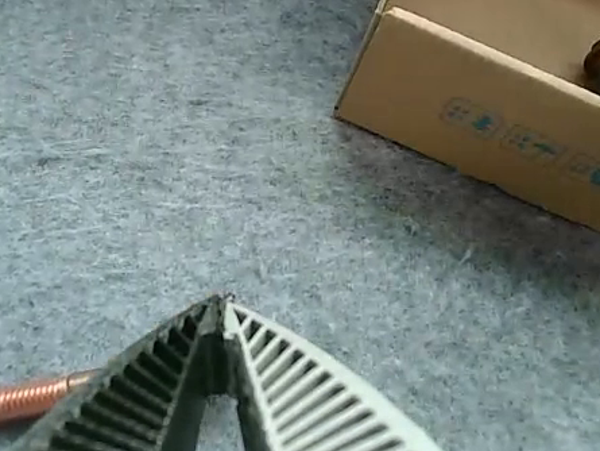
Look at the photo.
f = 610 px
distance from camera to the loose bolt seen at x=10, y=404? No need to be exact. 0.16 m.
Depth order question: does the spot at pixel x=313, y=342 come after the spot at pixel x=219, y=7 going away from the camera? no
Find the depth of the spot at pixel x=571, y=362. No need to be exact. The spot at pixel x=571, y=362 sits about 0.21 m away.
